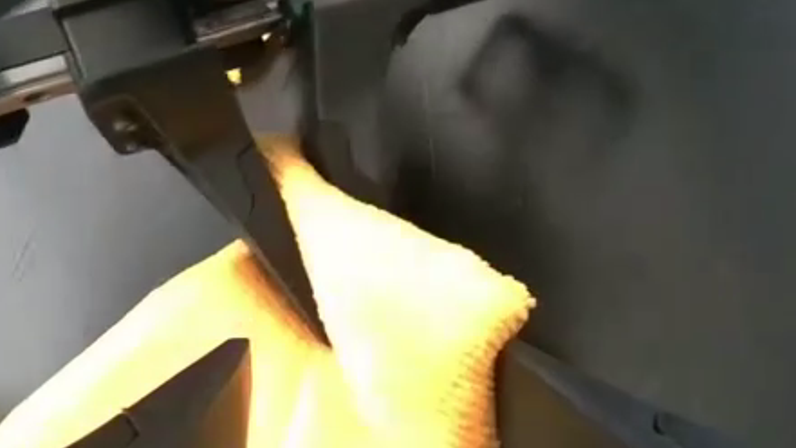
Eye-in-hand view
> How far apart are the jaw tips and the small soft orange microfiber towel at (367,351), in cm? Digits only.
1.3
